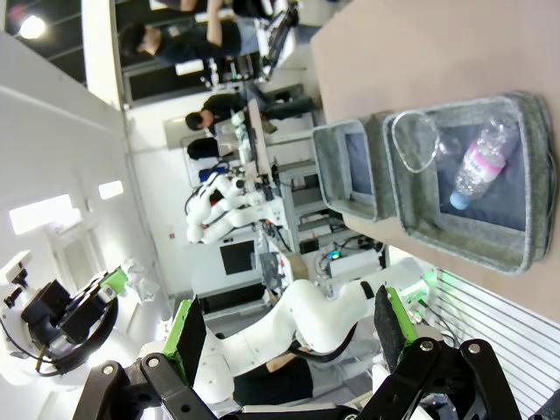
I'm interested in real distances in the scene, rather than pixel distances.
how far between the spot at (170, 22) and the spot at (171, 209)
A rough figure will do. Roughly 3972 millimetres.
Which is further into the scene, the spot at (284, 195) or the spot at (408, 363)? The spot at (284, 195), I'd say.
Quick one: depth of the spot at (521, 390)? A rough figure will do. Its depth is about 510 millimetres.
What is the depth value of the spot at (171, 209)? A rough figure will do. Depth: 6335 millimetres.
